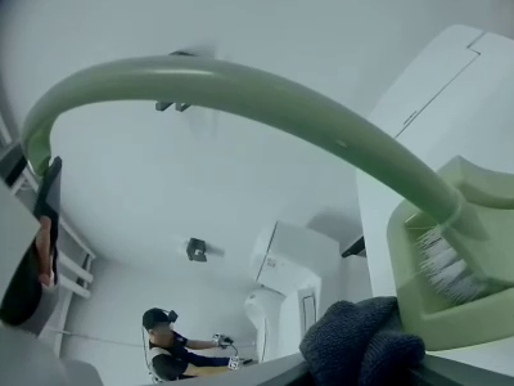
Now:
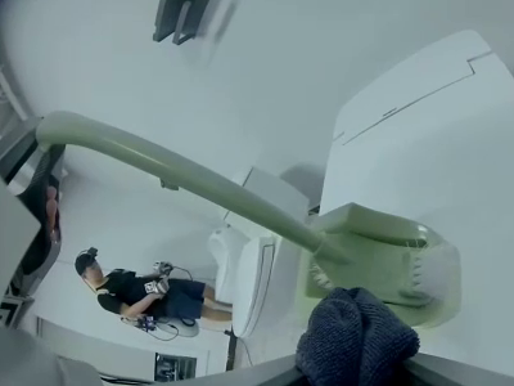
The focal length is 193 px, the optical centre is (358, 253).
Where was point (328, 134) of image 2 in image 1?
[345, 172]
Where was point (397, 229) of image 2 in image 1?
[511, 188]
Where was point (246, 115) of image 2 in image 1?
[261, 171]
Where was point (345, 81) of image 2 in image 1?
hidden
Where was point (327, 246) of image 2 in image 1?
[465, 209]
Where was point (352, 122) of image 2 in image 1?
hidden
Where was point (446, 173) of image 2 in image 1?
[508, 140]
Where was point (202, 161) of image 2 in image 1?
[227, 227]
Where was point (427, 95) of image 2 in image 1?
[445, 88]
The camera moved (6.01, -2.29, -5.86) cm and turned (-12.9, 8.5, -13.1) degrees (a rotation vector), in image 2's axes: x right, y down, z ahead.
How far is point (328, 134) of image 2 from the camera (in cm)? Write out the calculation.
Match in image 1: (345, 172)
Lens distortion: too large to triangulate
Depth ≈ 73.2 cm
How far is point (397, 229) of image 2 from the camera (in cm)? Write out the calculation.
Match in image 1: (511, 188)
Lens distortion: too large to triangulate
Depth ≈ 16.8 cm
